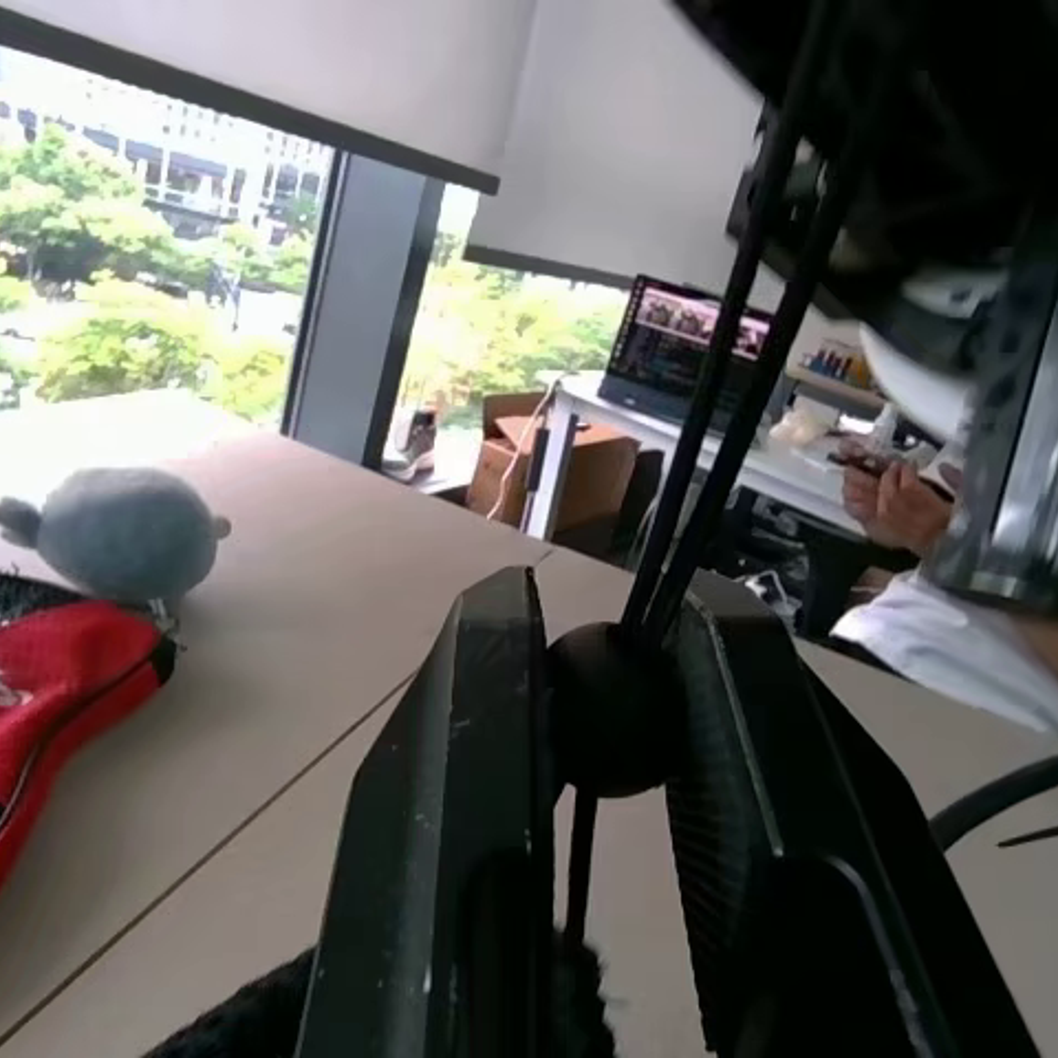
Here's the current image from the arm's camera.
After a pan to centre the grey plush toy that goes twice as far as needed, on which side of centre does the grey plush toy end up, right or left?
A) left
B) right
Answer:
B
Which border of the frame, right or left, lies furthest from the grey plush toy?
A) left
B) right
Answer:
B
